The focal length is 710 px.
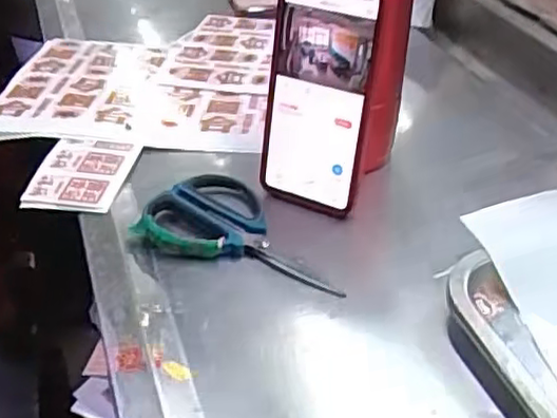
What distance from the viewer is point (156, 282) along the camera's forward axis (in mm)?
491

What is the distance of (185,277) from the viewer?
0.497m

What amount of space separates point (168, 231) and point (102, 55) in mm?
336

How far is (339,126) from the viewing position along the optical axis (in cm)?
52.7

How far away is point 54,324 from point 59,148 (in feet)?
1.992

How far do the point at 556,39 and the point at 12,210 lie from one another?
0.761 meters

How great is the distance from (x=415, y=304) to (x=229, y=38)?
1.619 ft

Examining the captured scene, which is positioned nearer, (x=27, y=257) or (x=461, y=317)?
(x=461, y=317)

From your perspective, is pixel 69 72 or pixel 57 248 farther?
pixel 57 248

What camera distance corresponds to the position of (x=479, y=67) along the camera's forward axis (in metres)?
0.822

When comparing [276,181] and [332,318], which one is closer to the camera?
[332,318]

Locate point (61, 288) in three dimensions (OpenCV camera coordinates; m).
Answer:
(-0.338, 0.124, 1.118)

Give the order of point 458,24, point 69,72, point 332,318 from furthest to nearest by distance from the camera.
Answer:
point 458,24 > point 69,72 > point 332,318

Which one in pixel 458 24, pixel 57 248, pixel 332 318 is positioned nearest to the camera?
pixel 332 318

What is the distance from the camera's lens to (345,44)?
19.92 inches

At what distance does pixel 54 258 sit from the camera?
1088mm

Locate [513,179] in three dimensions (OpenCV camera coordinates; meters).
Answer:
(0.201, -0.025, 0.607)

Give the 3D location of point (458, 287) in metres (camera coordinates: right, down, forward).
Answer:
(0.113, 0.049, 0.447)

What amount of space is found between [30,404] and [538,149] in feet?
2.093

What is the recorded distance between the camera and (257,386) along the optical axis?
41.5 centimetres

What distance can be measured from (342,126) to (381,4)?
0.298 feet

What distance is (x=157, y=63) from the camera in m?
0.787

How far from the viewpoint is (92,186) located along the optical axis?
57.8 cm
